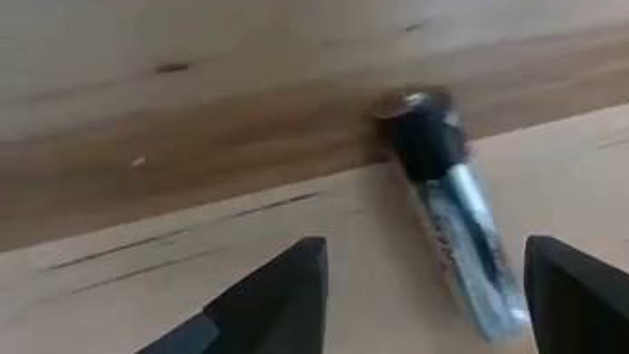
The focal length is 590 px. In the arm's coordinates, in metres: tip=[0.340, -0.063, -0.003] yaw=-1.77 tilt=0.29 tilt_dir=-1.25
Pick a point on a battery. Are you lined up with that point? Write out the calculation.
Battery: pixel (454, 211)
Spot straight below the gripper: (417, 245)
Gap right in the picture ≈ 0.005 m
Gap up in the picture ≈ 0.009 m
Picture right, in the arm's axes = (cos(yaw), sin(yaw)) = (cos(-1.77), sin(-1.77)) = (-0.198, -0.980)
Picture up, in the arm's axes = (-sin(yaw), cos(yaw)) = (0.980, -0.198)
Move = gap right × picture right + gap up × picture up = 0.005 × (-0.198, -0.980) + 0.009 × (0.980, -0.198) = (0.008, -0.007) m
Target = tip + move = (0.340, -0.063) + (0.008, -0.007) = (0.348, -0.070) m
Distance to move = √(0.008² + (-0.007)²) = 0.011 m
Lined up (within 0.02 m)? 0.011 < 0.02, so yes
